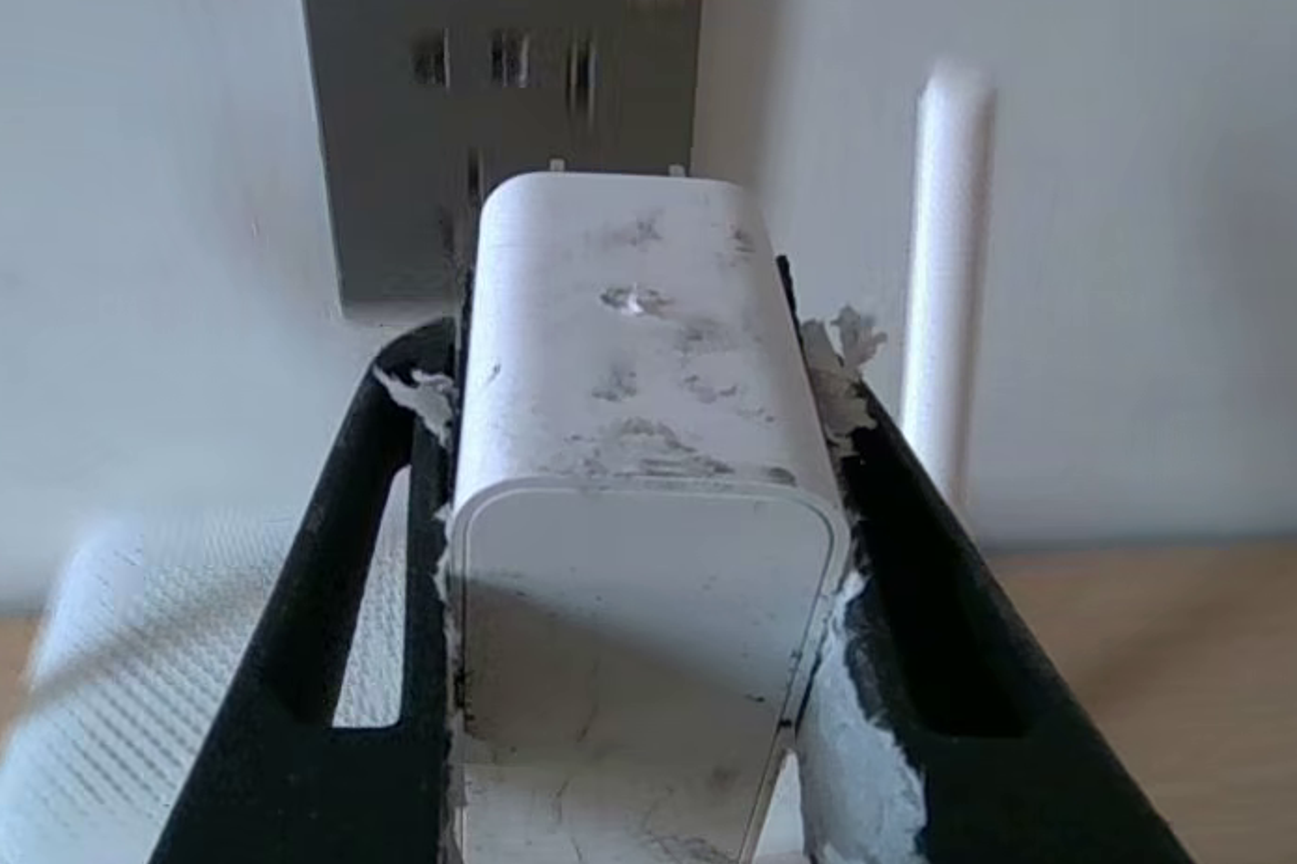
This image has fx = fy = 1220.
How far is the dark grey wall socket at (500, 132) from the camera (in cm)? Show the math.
True size ~ 8.5 cm
Opposite edges: (321, 141), (692, 123)
Size in the image = sqrt((692 - 321)**2 + (141 - 123)**2) = 371 px
Distance = focal length * true size / size in the image = 1220 * 8.5 / 371 = 28.0 cm
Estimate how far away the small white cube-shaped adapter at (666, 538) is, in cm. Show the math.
True size ~ 2.8 cm
Opposite edges: (451, 529), (846, 547)
Size in the image = sqrt((846 - 451)**2 + (547 - 529)**2) = 395 px
Distance = focal length * true size / size in the image = 1220 * 2.8 / 395 = 8.6 cm
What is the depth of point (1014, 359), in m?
0.368
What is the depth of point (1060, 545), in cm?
40.5
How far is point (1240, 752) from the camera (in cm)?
32.8
